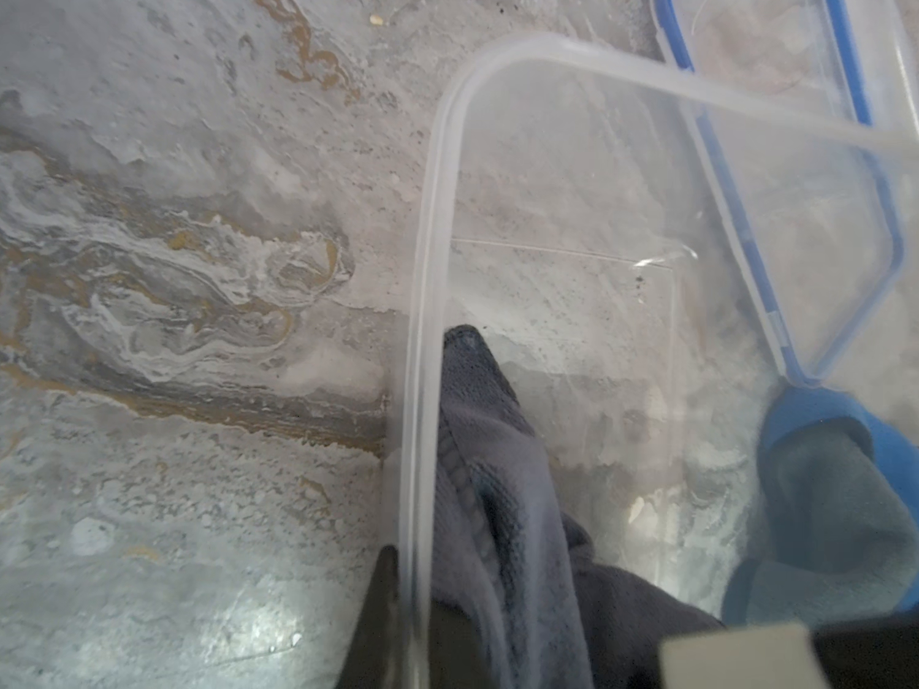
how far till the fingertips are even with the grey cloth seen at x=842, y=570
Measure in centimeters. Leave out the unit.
6.9
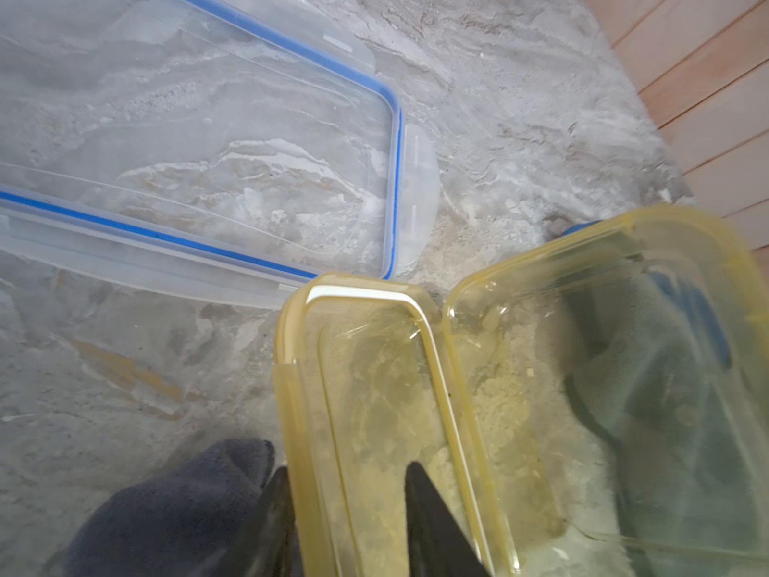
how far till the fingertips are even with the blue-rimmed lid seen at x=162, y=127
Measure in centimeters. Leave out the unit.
12.5
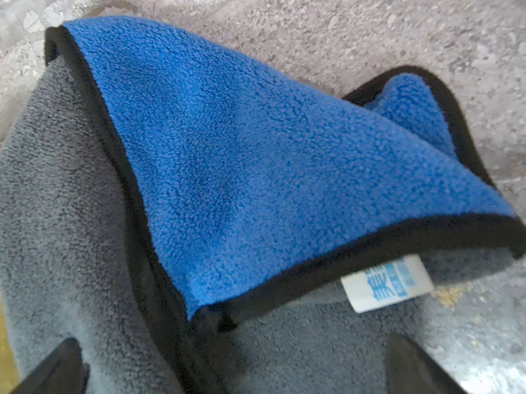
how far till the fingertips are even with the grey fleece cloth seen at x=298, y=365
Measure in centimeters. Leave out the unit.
3.8
